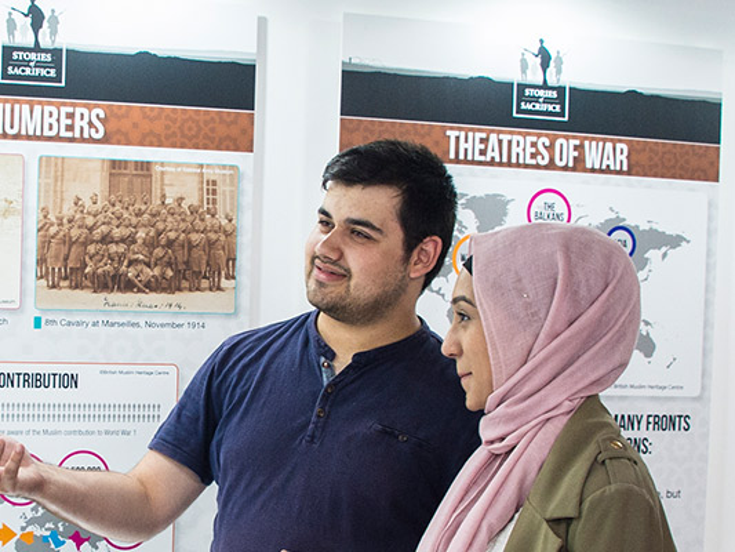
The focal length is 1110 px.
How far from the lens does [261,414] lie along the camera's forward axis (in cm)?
217

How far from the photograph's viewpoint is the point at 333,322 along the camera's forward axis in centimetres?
223

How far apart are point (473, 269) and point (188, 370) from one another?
3.74 feet

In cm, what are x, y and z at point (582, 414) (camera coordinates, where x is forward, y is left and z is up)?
(170, -32, -21)

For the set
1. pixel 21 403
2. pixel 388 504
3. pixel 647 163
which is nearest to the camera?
pixel 388 504

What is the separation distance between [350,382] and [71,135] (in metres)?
0.99

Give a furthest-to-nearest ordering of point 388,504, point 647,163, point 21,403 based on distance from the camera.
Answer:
point 647,163
point 21,403
point 388,504

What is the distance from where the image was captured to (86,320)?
2.64 m

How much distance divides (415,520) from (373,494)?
0.32 ft

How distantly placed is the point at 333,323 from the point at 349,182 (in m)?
0.28

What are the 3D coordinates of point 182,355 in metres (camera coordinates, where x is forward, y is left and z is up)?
(2.70, 0.46, -0.20)

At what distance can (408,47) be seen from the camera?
2.86 meters

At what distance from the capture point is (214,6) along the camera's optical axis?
271 cm

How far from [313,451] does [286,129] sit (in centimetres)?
100

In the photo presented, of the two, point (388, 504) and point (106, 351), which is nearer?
point (388, 504)

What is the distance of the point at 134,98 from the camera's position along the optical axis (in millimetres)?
2644

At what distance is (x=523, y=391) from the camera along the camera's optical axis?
5.66ft

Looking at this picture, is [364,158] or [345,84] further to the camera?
[345,84]

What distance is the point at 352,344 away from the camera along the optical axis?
220 cm

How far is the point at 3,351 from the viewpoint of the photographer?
2.59 meters

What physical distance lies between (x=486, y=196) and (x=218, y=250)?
73cm

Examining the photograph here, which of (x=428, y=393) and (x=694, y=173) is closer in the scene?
(x=428, y=393)

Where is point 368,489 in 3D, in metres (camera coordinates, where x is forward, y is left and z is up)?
(2.03, 0.00, -0.39)
